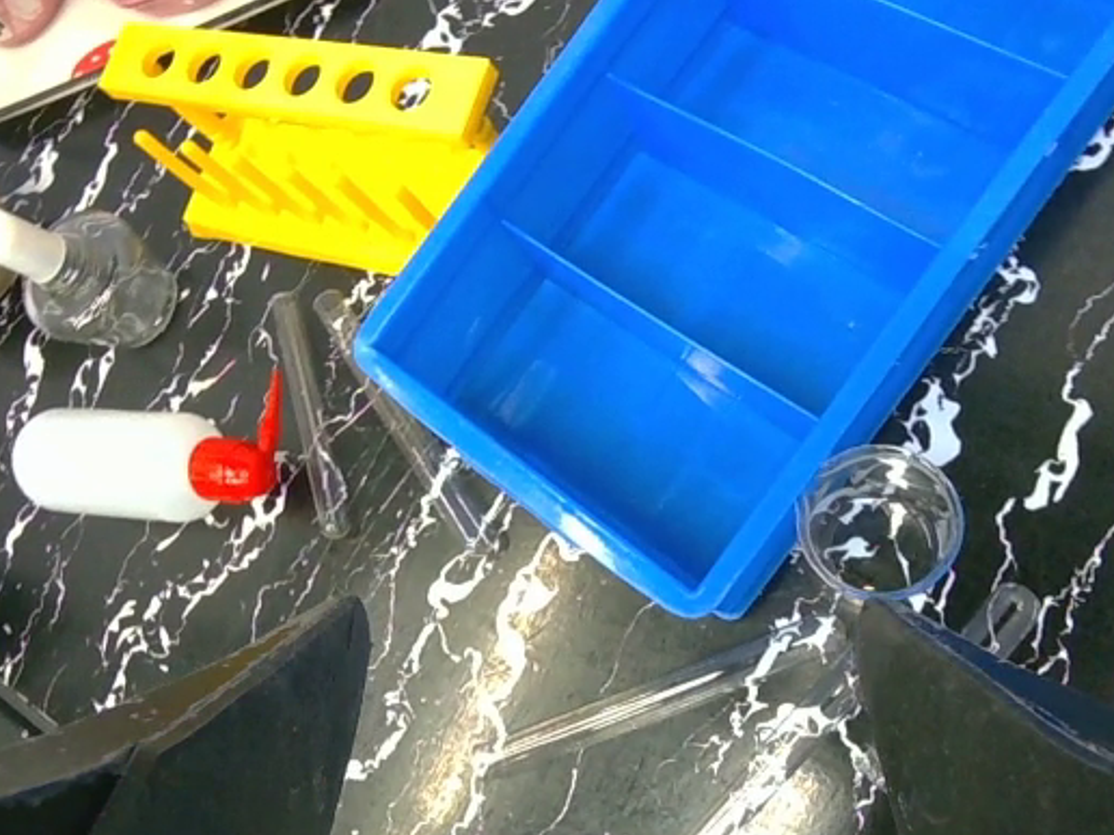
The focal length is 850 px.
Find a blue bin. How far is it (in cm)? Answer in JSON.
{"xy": [737, 216], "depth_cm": 41.3}
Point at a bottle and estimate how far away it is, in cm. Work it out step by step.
Position in the image: (96, 285)
Edge pixels: (63, 339), (68, 216)
Apparent size = √((68 − 63)² + (339 − 216)²) = 123 px
Actual size ≈ 6.9 cm
Depth = focal length × actual size ÷ apparent size = 850 × 6.9 ÷ 123 = 47.7 cm
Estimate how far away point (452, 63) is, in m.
0.375
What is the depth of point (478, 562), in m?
0.426
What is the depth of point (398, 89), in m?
0.386
